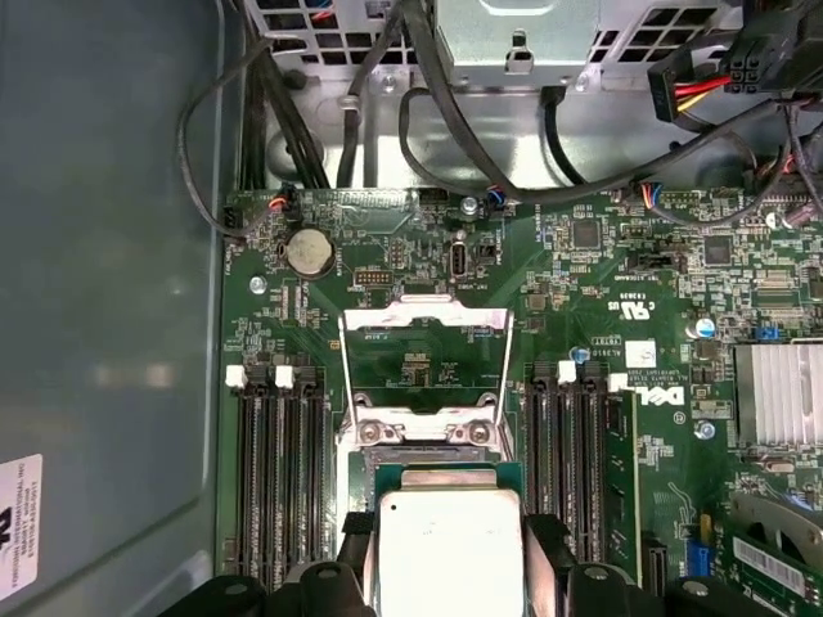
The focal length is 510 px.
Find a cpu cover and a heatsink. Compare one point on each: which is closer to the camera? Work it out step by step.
Cpu cover: pixel (425, 312), depth ≈ 17.7 cm
Heatsink: pixel (778, 392), depth ≈ 21.0 cm
Comparison: 17.7 < 21.0
Answer: cpu cover
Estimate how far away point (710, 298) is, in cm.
22.2
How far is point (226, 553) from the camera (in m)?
0.217
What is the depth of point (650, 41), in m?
0.222
